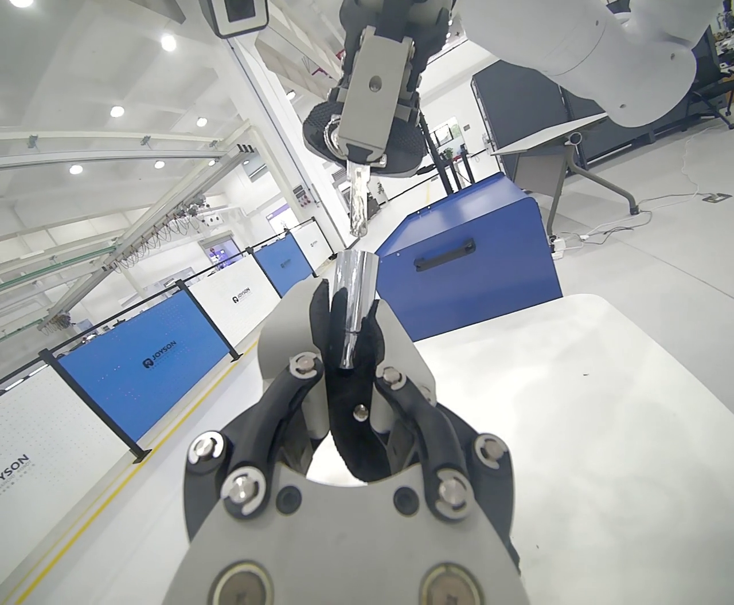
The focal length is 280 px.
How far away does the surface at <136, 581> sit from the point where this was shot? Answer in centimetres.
115 centimetres

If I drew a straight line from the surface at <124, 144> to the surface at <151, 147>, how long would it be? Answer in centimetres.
40 centimetres

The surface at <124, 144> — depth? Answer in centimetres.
412 centimetres

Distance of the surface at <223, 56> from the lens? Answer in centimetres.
394 centimetres

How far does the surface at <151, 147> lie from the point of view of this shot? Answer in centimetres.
444 centimetres

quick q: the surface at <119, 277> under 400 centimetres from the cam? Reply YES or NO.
NO

